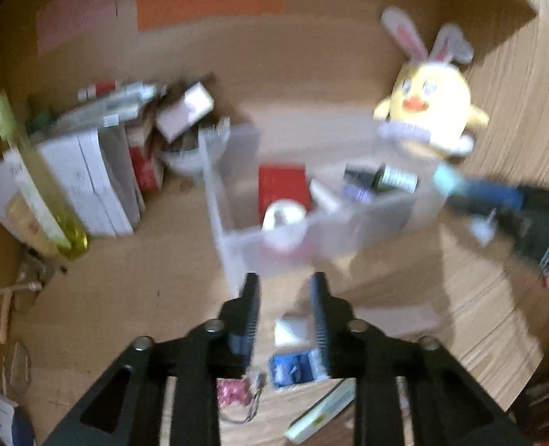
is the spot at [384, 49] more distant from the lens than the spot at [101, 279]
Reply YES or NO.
YES
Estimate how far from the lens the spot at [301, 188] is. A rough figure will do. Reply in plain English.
Looks like 261 millimetres.
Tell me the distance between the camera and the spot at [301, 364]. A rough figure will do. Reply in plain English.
Roughly 157 millimetres from the viewpoint.
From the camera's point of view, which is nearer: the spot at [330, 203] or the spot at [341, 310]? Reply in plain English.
The spot at [341, 310] is nearer the lens.
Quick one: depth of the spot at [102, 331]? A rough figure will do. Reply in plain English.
About 170 millimetres from the camera.
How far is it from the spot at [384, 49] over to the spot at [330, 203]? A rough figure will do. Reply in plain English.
Roughly 318 millimetres.
